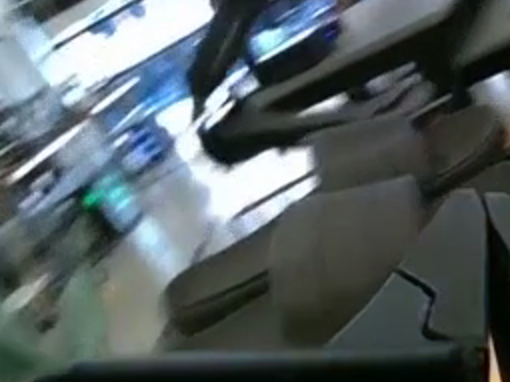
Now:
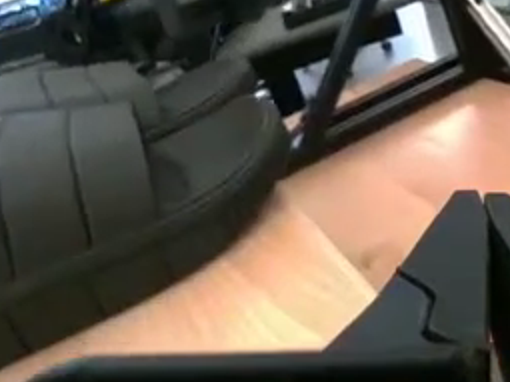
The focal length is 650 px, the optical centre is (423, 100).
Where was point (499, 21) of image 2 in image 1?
out of view
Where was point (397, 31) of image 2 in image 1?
out of view
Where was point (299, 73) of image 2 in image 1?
out of view
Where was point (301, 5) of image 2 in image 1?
out of view
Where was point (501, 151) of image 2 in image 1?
out of view
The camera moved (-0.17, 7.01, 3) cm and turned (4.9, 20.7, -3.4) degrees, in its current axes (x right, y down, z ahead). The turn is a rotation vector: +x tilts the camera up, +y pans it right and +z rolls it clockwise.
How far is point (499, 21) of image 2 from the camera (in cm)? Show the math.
In image 1: out of view, so can't triangulate
Estimated depth ≈ 73.5 cm
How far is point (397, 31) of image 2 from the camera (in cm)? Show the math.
In image 1: out of view, so can't triangulate
Estimated depth ≈ 98.4 cm
